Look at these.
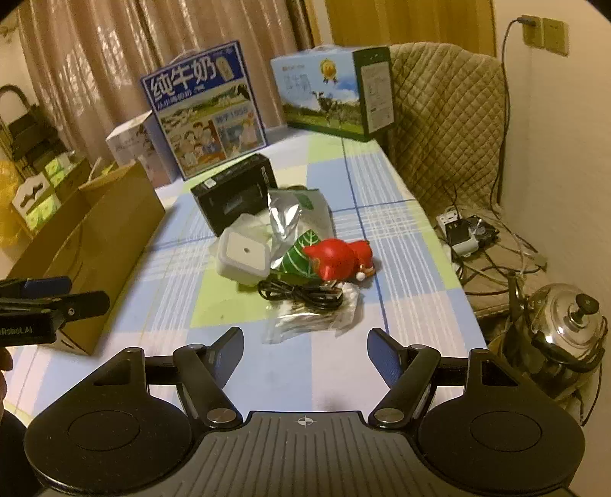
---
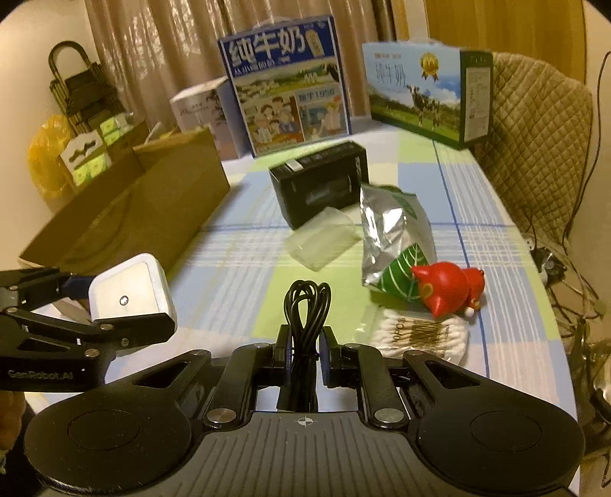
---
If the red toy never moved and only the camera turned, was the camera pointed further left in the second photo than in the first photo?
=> yes
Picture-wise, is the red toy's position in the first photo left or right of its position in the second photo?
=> left
